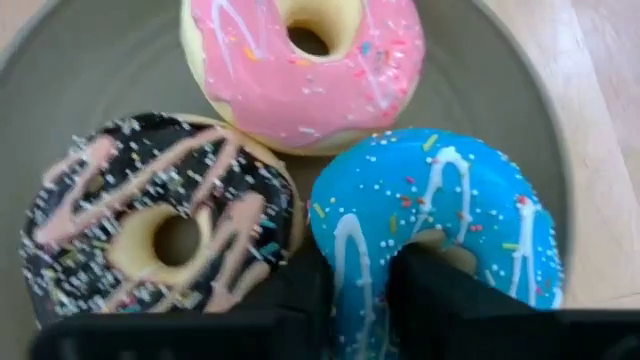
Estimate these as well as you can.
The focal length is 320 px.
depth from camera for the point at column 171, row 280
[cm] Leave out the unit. 8.5
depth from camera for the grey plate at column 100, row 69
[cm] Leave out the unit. 10.9
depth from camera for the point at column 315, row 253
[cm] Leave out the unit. 8.6
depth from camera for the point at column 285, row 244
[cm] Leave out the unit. 9.0
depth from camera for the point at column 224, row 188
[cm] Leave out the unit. 8.8
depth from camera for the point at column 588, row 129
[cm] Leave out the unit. 10.9
